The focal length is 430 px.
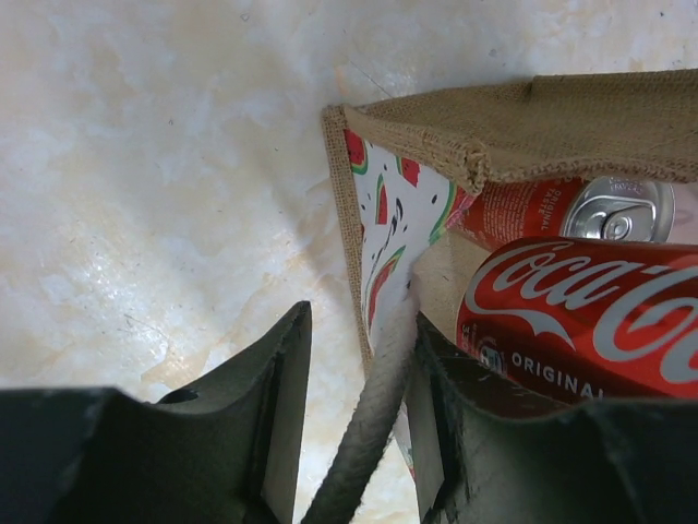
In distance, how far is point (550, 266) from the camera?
0.125 metres

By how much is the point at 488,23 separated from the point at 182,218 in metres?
0.205

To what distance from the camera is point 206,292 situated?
24.9cm

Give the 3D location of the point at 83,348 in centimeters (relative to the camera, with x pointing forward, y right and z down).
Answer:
(24.0, -15.4, 4.9)

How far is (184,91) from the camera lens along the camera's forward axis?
212 mm

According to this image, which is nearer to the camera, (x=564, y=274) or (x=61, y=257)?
(x=564, y=274)

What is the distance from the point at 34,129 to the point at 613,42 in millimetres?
332

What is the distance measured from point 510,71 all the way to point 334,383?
0.230 m

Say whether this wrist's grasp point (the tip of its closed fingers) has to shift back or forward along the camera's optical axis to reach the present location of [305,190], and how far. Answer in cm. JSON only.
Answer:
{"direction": "forward", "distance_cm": 9.6}

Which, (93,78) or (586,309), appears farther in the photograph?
(93,78)

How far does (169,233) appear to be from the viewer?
0.232 m

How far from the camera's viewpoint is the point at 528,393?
7.7 centimetres

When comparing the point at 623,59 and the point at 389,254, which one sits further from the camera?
the point at 623,59

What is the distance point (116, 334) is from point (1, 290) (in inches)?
2.31

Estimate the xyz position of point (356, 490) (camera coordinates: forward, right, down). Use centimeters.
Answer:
(9.2, 0.0, 4.9)

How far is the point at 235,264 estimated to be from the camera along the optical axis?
248 mm

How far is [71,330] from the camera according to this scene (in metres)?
0.235

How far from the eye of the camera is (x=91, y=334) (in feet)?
0.784

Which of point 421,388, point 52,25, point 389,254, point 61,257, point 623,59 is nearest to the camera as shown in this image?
point 421,388

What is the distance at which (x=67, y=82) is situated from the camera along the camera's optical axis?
19.8 centimetres

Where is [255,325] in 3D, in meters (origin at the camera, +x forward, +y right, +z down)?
(0.265, -0.061, 0.039)

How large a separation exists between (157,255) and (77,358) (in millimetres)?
77

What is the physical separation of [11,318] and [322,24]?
0.742 feet

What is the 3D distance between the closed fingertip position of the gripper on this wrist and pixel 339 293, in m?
0.124

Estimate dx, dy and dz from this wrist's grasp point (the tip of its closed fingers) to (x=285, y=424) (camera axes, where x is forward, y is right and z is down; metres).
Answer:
(-0.053, -0.017, 0.017)

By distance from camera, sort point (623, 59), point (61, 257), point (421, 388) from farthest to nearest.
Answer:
point (623, 59), point (61, 257), point (421, 388)

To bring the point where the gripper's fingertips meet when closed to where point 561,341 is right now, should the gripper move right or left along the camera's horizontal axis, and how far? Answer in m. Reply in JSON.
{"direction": "right", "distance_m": 0.051}
